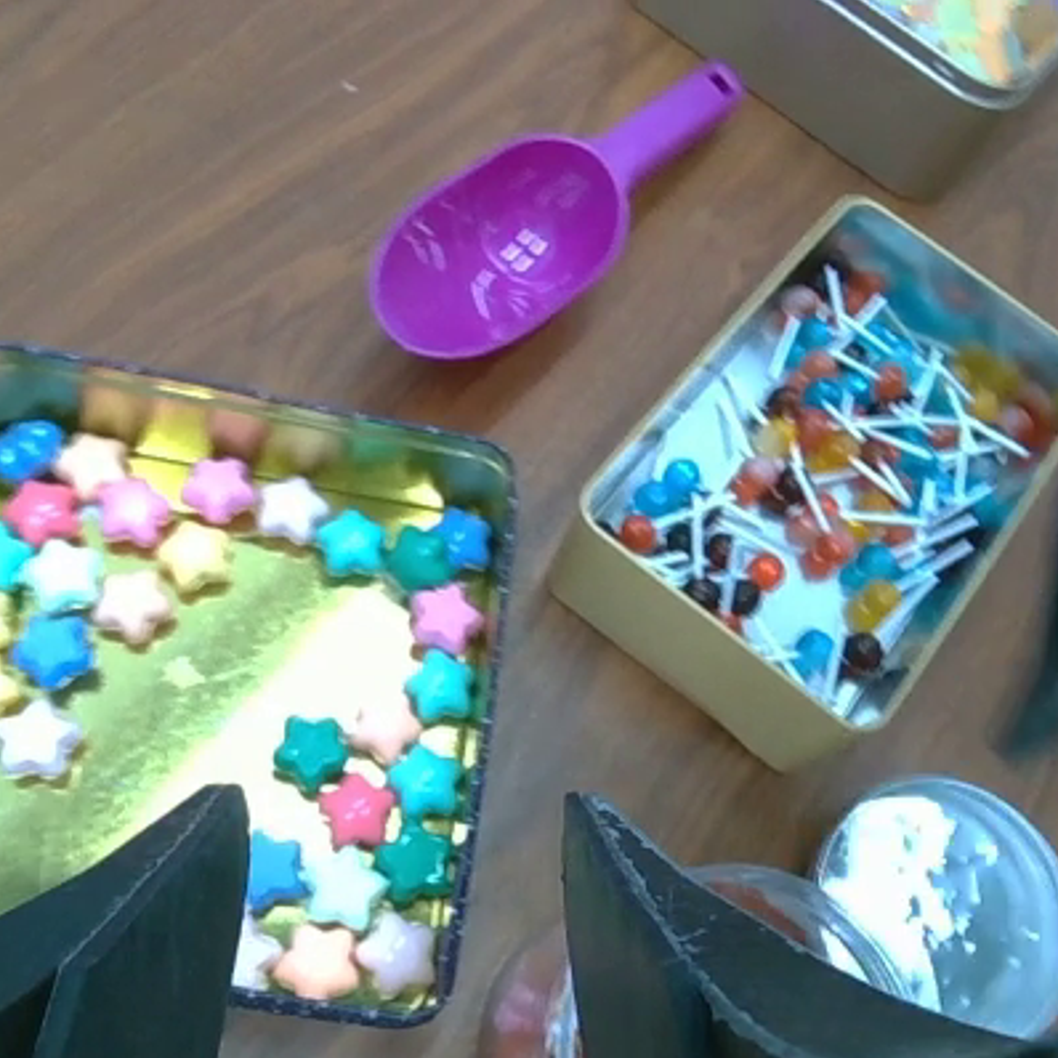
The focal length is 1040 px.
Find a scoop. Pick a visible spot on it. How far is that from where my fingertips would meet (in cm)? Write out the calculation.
Where the fingertips would meet: at (403, 812), depth ≈ 14.8 cm
Scoop: at (506, 240), depth ≈ 39.3 cm
Ahead = object depth - fingertip depth = 39.3 - 14.8 = 24.5 cm
Right of the fingertips ≈ 2.5 cm
Down from the fingertips ≈ -17.7 cm
Straight-line distance = √(ahead² + right² + down²) = √(24.5² + 2.5² + (-17.7)²) = 30.3 cm
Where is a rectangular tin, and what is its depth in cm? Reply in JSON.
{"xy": [942, 299], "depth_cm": 39.9}
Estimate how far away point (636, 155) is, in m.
0.396
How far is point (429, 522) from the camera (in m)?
0.354
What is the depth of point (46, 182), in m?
0.395
